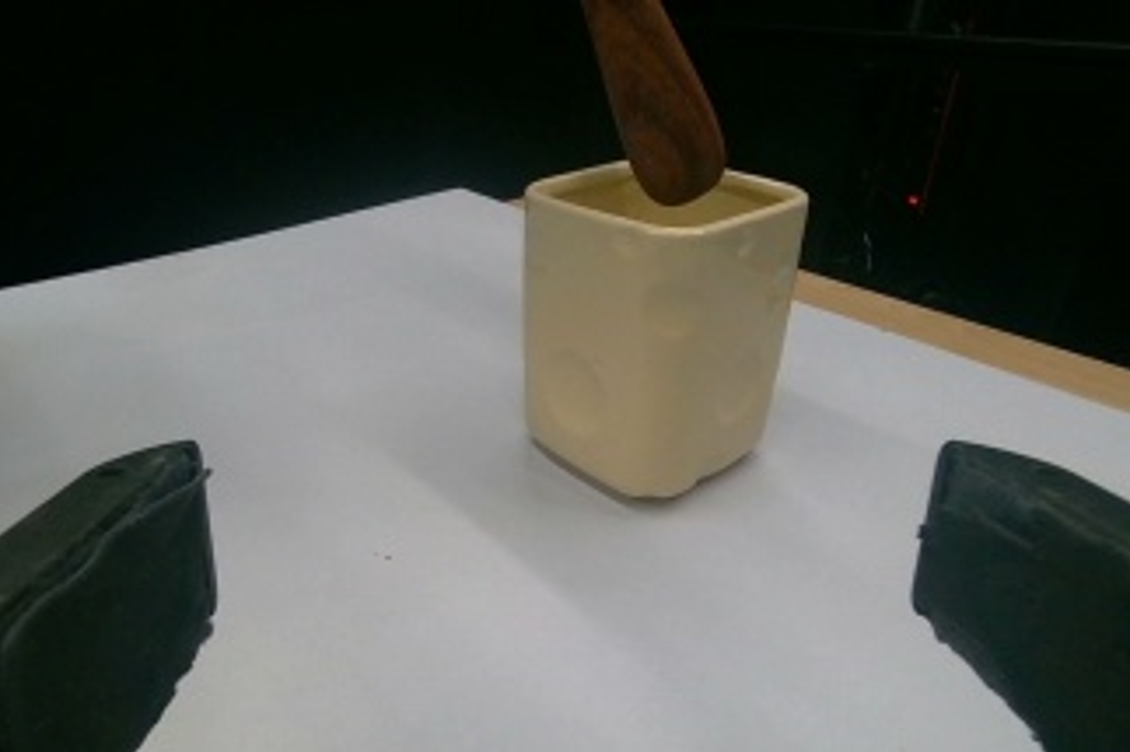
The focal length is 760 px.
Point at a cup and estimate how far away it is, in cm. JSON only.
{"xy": [655, 330], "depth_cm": 24.8}
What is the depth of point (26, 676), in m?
0.06
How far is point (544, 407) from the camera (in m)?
0.30
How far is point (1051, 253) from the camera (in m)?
1.42
